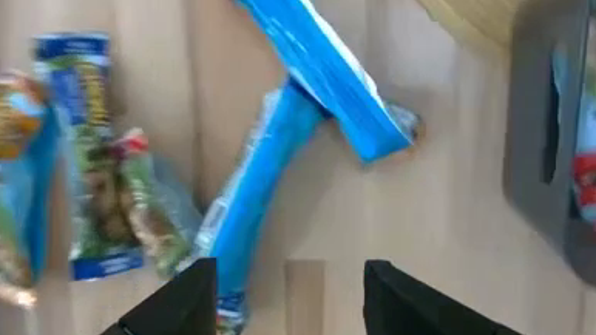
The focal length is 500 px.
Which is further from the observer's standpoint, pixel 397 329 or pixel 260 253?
pixel 260 253

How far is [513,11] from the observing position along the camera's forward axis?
0.880 ft

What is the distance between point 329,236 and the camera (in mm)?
284

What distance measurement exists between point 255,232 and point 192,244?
34mm

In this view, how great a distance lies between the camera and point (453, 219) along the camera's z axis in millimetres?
283

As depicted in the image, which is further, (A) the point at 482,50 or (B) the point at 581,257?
(A) the point at 482,50

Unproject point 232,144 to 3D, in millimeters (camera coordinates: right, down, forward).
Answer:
(-37, -13, 277)

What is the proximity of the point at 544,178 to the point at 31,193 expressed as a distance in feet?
0.851

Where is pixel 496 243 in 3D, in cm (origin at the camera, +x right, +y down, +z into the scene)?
(10.8, 4.2, 28.5)

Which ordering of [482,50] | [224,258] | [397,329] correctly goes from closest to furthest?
1. [397,329]
2. [224,258]
3. [482,50]

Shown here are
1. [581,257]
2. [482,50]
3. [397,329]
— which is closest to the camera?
[397,329]

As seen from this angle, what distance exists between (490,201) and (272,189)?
0.120 meters

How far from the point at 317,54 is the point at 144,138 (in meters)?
0.097

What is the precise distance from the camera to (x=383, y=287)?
3.58 inches

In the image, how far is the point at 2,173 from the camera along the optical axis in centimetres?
25.4

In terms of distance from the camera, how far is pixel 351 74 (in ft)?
0.800

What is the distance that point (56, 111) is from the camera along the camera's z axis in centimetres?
25.4

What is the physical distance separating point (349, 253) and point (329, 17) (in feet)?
0.423

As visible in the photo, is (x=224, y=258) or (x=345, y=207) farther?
(x=345, y=207)

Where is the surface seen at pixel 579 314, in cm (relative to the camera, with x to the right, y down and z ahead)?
(15.6, 8.2, 29.1)

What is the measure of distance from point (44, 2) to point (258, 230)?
6.78 inches

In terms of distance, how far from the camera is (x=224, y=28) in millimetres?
269

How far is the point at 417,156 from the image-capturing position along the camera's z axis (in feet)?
0.913
